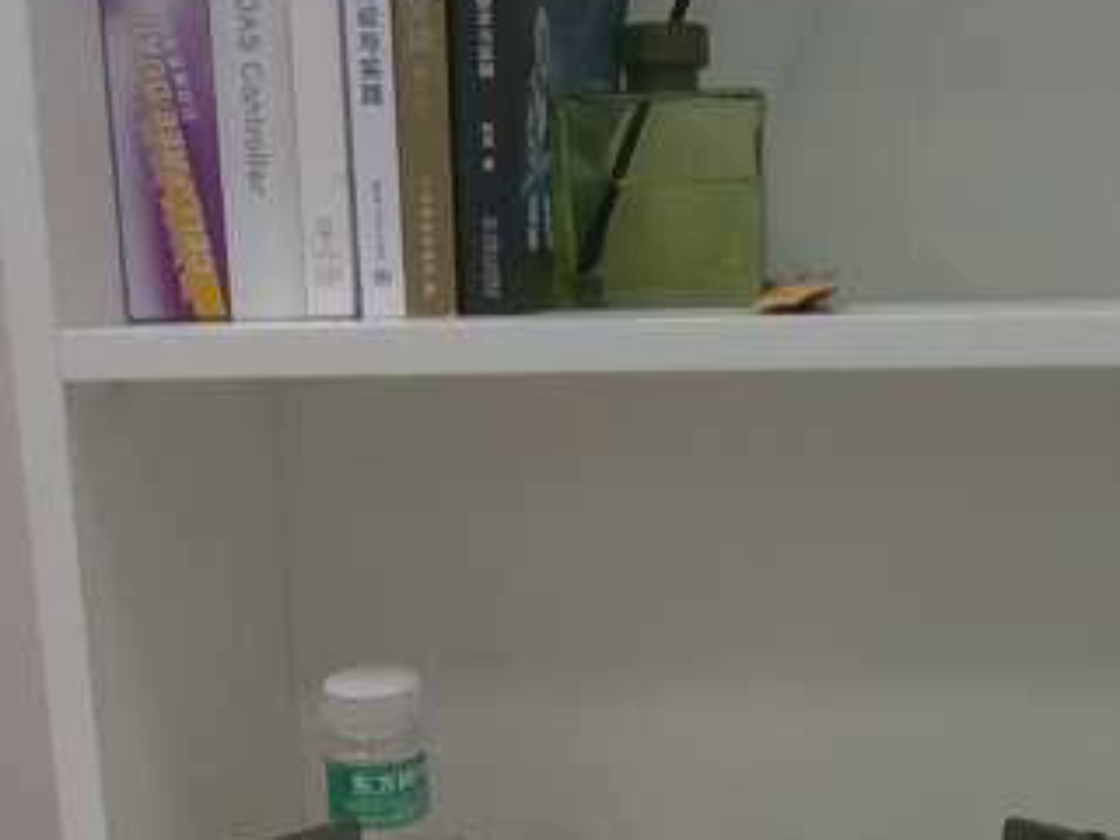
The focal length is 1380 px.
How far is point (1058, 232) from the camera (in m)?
0.685
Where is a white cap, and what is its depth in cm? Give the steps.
Position in the image: (372, 705)
Endpoints: (323, 703), (418, 703)
Span in the image = 418 - 323 = 95 px
True span: about 3.6 cm
Depth = focal length * true span / span in the image = 1380 * 3.6 / 95 = 52.3 cm
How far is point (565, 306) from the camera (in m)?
0.591
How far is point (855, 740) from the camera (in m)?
0.743
